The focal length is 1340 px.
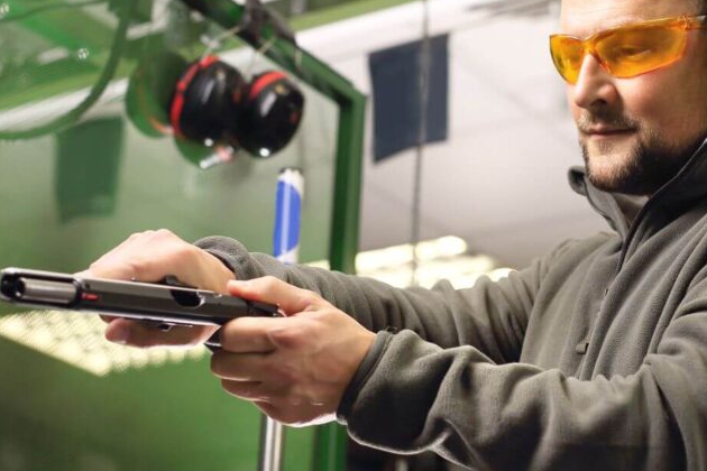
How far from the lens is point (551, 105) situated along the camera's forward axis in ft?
13.5

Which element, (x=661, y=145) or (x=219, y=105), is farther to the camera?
(x=219, y=105)

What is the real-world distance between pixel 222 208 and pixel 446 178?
244 cm

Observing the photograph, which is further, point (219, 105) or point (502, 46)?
point (502, 46)

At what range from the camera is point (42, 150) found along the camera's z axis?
2029 millimetres

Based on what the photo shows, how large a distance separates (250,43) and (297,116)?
18 cm

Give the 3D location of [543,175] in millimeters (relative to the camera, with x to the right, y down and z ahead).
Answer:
(665, -210, 4656)

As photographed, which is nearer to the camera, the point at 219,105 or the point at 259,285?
the point at 259,285

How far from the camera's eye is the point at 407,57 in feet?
10.8

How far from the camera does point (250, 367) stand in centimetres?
120

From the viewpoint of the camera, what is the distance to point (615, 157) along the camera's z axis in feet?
4.71

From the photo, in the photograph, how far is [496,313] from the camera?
5.46 ft

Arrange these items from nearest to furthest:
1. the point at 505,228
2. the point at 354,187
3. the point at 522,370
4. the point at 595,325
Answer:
1. the point at 522,370
2. the point at 595,325
3. the point at 354,187
4. the point at 505,228

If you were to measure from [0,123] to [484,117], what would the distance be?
2.49m

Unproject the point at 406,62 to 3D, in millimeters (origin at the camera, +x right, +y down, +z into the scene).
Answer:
(132, -429, 3307)

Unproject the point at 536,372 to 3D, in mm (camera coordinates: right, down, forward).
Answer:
(161, 121, 1176)

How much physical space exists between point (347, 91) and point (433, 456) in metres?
2.08

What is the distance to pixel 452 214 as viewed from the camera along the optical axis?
16.4 ft

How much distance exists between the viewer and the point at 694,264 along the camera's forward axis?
50.6 inches

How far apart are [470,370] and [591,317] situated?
32 cm

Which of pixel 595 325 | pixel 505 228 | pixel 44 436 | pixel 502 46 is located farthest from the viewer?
pixel 505 228

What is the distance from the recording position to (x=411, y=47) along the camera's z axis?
3308 mm

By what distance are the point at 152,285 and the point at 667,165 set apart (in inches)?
23.0
